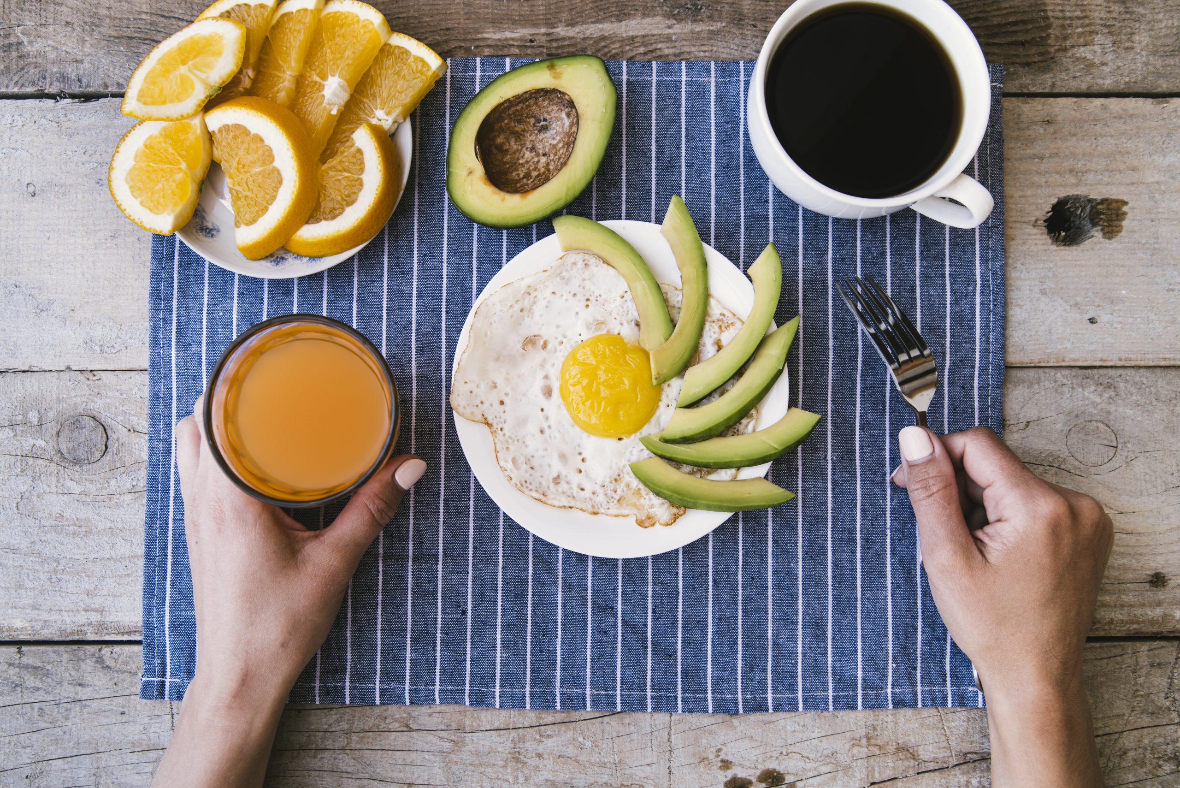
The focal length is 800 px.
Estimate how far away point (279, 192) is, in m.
0.390
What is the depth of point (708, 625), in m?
0.432
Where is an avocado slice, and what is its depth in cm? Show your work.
Pixel: (689, 294)
Endpoints: (677, 374), (682, 199)
Size in the image = sqrt((682 - 677)^2 + (374 - 199)^2) = 175 px
Actual size ≈ 8.7 cm
Distance = focal length * actual size / size in the image = 800 * 8.7 / 175 = 39.8 cm
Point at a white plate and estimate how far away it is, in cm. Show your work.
Pixel: (578, 520)
Endpoints: (567, 548), (658, 225)
Size in the image = sqrt((658 - 567)^2 + (548 - 225)^2) = 336 px
Actual size ≈ 17.0 cm
Distance = focal length * actual size / size in the image = 800 * 17.0 / 336 = 40.5 cm
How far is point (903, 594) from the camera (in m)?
0.431
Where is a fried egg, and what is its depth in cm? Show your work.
Pixel: (576, 387)
Endpoints: (524, 279), (645, 526)
Size in the image = sqrt((645 - 524)^2 + (526 - 279)^2) = 275 px
Actual size ≈ 14.1 cm
Distance = focal length * actual size / size in the image = 800 * 14.1 / 275 = 41.0 cm
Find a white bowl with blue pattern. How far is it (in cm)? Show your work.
Pixel: (282, 261)
Endpoints: (192, 249), (405, 185)
Size in the image = sqrt((405 - 192)^2 + (249 - 185)^2) = 222 px
Actual size ≈ 11.6 cm
Distance = focal length * actual size / size in the image = 800 * 11.6 / 222 = 41.8 cm
